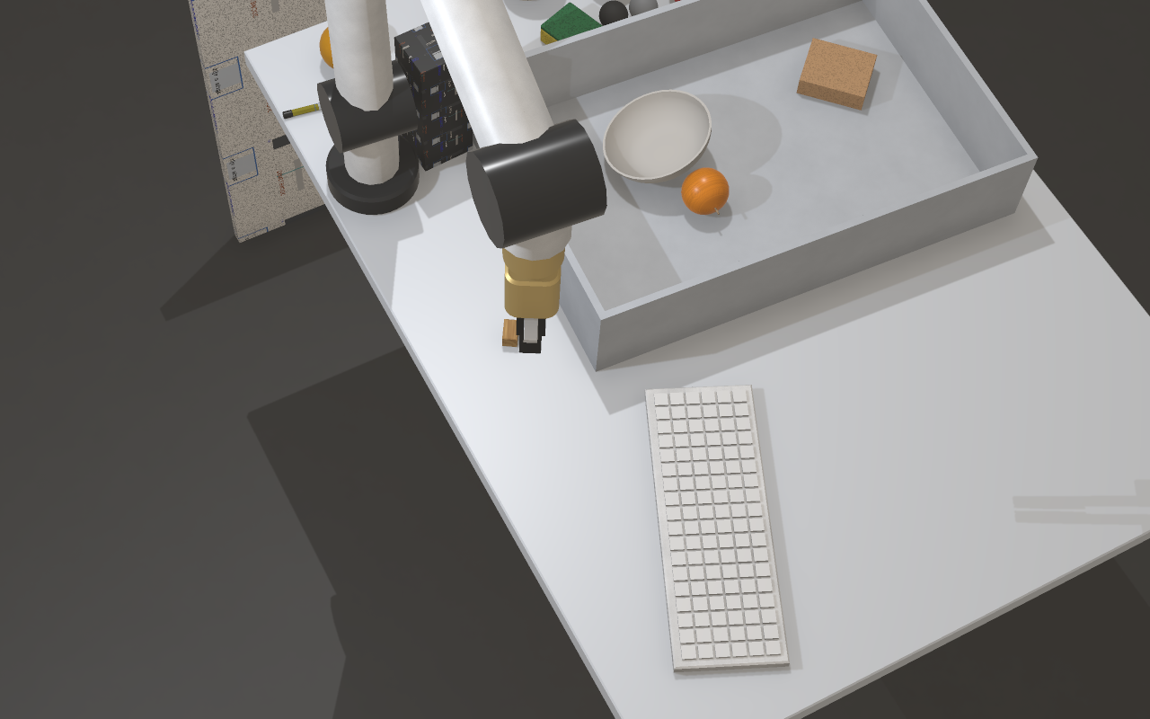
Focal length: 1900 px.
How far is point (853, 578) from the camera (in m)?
2.184
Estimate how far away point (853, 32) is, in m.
2.596
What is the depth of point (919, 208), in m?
2.328
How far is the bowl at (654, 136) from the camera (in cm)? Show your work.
Physical size: about 13.9 cm
Edges: (604, 136), (710, 136)
Size in pixels = 710 - 604 = 106 px
Distance = focal length * physical size / size in pixels = 1900 * 13.9 / 106 = 249.2 cm
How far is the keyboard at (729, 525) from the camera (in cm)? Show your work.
Physical size: about 13.0 cm
Edges: (659, 533), (770, 522)
Size in pixels = sqrt((770 - 659)^2 + (533 - 522)^2) = 112 px
Distance = focal length * physical size / size in pixels = 1900 * 13.0 / 112 = 220.5 cm
